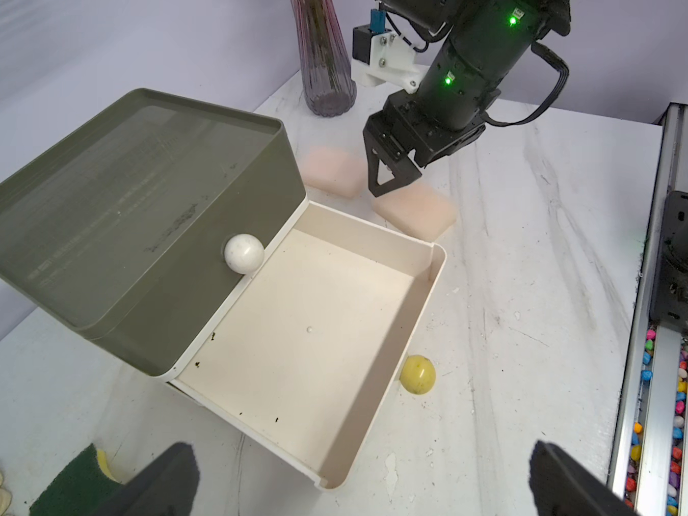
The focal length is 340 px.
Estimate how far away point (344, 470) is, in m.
0.229
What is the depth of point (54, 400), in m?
0.413
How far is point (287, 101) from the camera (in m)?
0.727
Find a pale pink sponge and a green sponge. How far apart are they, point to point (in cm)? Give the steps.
Pale pink sponge: at (332, 171), depth ≈ 54.5 cm
Green sponge: at (84, 483), depth ≈ 33.5 cm
Difference across the image ≈ 40.4 cm
Depth difference = 54.5 - 33.5 = 21.0 cm
Distance = √(difference across the image² + depth difference²) = √(40.4² + 21.0²) = 45.5 cm
